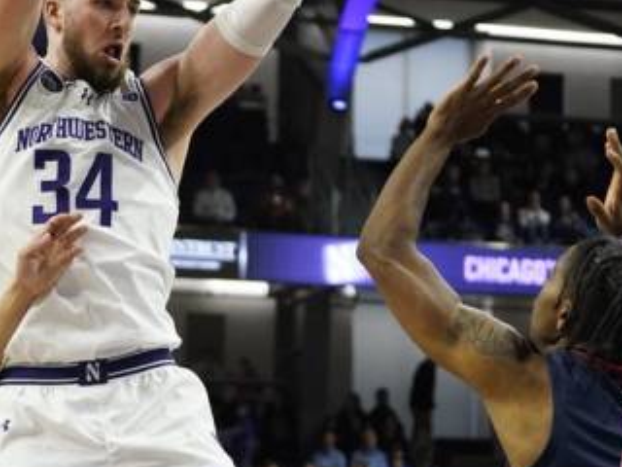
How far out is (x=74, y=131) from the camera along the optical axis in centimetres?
652

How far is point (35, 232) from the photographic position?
21.0 ft

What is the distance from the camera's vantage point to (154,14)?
122ft

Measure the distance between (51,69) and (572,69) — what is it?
112ft

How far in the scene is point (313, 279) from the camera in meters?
30.2

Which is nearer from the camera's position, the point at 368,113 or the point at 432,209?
the point at 432,209

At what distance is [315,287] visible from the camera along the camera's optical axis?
32.2 m

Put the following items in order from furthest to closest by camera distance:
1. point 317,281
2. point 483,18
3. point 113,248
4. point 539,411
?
point 483,18 → point 317,281 → point 113,248 → point 539,411

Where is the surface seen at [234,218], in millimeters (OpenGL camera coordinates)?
(-1181, 225, -32272)

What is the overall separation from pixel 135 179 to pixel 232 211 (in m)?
25.2

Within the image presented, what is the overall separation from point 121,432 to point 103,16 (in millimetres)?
1345

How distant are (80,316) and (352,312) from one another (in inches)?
1222

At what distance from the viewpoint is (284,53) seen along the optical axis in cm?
3609

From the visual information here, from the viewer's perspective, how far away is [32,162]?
6.49 m

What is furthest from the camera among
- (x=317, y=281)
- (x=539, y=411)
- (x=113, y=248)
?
(x=317, y=281)

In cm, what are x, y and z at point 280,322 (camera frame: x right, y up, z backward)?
(-53, -156, -3699)

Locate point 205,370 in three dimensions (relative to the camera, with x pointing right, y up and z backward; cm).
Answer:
(-183, -238, -3631)

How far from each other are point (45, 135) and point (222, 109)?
95.9ft

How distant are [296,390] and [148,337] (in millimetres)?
29462

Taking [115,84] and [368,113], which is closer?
[115,84]

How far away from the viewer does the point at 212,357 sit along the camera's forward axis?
37.2m

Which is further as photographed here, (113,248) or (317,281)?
(317,281)

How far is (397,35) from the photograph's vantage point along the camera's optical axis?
129ft
